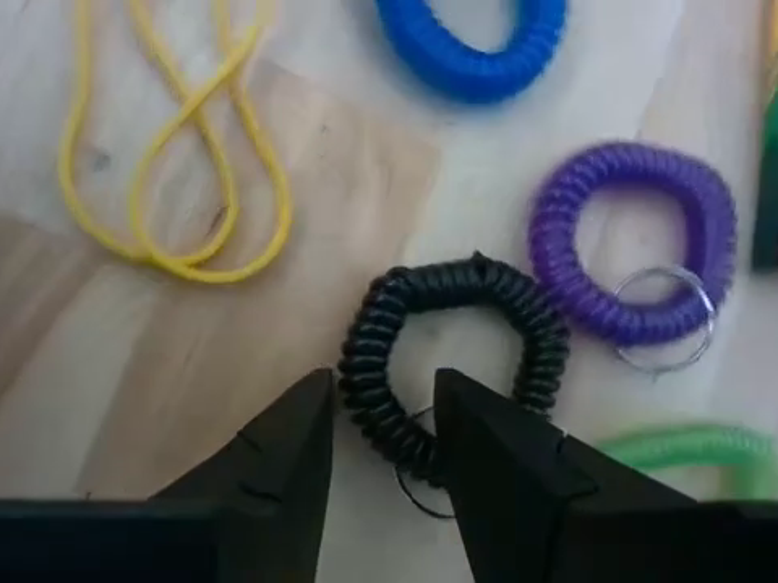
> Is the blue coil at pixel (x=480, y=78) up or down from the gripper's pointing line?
Up
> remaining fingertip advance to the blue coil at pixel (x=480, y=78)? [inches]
About 0.8 inches
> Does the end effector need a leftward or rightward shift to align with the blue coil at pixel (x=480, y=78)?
Right
